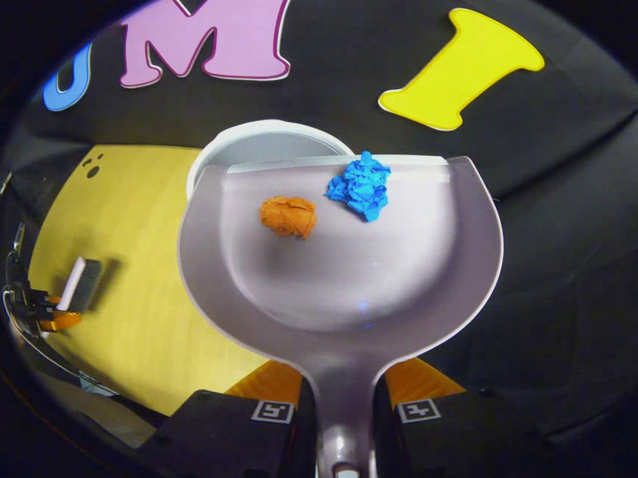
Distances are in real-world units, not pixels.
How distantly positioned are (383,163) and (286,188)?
7.8 centimetres

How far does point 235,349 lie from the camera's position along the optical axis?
374 mm

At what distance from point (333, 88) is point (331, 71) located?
4.0 cm

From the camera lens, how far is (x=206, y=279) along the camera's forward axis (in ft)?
0.458

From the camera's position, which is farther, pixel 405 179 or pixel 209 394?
pixel 405 179

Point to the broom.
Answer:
[77,285]

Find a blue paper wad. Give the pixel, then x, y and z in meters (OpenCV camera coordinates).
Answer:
[359, 188], at (0.028, -0.041, 0.161)

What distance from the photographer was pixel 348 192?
16.3 centimetres

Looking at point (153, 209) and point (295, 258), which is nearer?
point (295, 258)

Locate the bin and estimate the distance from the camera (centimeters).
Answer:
(261, 148), 35.0 centimeters

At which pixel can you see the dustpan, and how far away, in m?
[341,278], 0.160 m

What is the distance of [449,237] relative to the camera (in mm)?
152

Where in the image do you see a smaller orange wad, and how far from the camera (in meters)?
(289, 216), 0.170 meters

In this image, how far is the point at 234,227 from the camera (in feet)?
0.589

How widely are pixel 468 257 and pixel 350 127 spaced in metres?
0.364

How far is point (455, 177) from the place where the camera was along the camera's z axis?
0.159 metres

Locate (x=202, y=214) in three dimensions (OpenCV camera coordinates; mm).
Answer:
(-88, -21, 162)

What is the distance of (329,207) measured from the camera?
0.173 metres

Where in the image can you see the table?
(119, 264)

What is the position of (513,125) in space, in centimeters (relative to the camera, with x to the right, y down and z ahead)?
(32.2, -22.4, 25.5)

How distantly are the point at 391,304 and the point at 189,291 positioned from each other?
0.126 m

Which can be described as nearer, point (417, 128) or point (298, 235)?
point (298, 235)

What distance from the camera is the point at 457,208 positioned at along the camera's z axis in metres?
0.155
